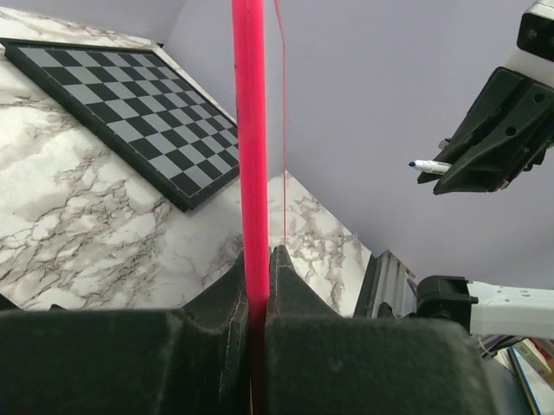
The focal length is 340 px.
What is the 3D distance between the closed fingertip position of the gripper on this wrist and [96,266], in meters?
0.233

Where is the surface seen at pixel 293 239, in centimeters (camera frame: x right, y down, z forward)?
(2.5, 4.7, 57.8)

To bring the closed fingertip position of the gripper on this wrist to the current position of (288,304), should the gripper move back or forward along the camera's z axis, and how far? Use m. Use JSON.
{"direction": "back", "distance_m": 0.066}

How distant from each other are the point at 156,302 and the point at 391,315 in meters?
0.434

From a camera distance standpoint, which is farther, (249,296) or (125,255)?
(125,255)

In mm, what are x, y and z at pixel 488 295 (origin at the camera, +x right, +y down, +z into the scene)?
(279, 112, 448)

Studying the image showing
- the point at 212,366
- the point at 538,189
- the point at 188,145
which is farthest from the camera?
the point at 538,189

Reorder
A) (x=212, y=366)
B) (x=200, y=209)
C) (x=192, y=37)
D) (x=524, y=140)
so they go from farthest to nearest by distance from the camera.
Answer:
(x=192, y=37), (x=200, y=209), (x=524, y=140), (x=212, y=366)

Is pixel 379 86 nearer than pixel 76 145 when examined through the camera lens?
No

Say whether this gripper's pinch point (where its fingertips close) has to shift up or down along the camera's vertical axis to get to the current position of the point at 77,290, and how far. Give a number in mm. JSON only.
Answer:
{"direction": "down", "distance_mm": 48}

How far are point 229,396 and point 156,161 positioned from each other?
16.60 inches

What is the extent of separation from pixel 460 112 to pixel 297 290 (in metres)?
0.699

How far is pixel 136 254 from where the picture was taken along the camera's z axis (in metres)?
0.351

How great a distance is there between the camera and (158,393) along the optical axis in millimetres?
34

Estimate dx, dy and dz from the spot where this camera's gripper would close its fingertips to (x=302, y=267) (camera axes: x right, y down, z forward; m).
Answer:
(0.043, 0.069, 0.385)

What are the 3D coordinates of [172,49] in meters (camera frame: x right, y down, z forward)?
(-0.265, -0.402, 0.835)

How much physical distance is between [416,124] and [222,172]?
42.1 centimetres

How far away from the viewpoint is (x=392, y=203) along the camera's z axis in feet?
2.491

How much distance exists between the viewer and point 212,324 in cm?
6.7

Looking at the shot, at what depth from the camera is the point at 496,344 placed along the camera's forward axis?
0.721 m

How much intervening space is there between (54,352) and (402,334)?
0.033 metres

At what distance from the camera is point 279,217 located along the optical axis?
1.959ft

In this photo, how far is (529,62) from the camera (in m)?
0.296

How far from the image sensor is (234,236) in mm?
478

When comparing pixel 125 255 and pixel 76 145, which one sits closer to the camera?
pixel 125 255

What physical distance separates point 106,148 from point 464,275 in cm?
74.6

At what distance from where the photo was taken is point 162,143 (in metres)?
0.482
